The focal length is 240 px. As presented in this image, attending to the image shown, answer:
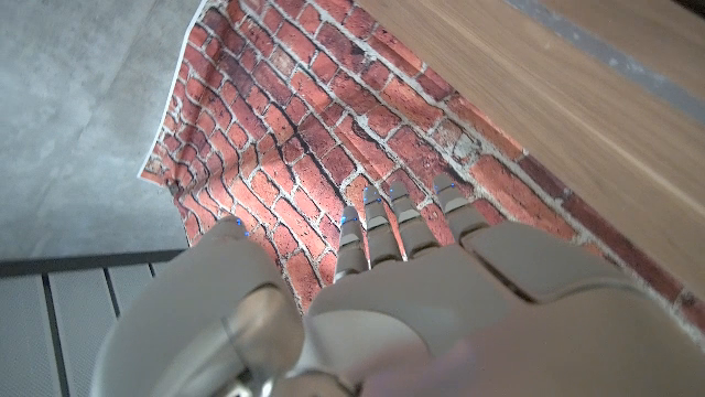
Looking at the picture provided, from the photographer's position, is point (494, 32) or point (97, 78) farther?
point (97, 78)

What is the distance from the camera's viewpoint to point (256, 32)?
83.6 cm

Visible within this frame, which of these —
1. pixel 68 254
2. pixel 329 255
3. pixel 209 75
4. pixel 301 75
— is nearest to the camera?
pixel 329 255

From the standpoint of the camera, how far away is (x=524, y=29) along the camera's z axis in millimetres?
266

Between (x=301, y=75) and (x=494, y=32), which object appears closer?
(x=494, y=32)

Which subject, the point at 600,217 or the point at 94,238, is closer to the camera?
the point at 600,217

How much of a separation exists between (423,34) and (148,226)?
5.078ft

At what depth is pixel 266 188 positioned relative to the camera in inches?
26.76

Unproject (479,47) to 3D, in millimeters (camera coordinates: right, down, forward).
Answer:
(191, -207, 352)

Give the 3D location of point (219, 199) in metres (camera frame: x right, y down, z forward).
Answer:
(-0.408, -0.017, 0.784)

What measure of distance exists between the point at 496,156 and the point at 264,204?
572 millimetres

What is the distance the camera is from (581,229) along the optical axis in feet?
1.33

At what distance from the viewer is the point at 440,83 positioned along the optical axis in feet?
1.78

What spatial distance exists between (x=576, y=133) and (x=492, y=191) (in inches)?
5.76

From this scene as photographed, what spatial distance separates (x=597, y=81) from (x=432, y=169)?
0.27m

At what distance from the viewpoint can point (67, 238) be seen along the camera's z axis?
110.7 cm

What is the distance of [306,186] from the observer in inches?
23.52

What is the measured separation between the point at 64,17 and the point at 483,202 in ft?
3.61

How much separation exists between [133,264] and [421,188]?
1646 millimetres

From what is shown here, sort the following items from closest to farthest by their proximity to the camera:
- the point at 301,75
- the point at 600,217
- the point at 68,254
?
the point at 600,217, the point at 301,75, the point at 68,254

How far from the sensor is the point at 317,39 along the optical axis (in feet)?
2.37

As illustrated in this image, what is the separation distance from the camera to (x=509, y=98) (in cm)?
38.3

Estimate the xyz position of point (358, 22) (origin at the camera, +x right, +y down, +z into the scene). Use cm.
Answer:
(3.1, -45.3, 66.3)
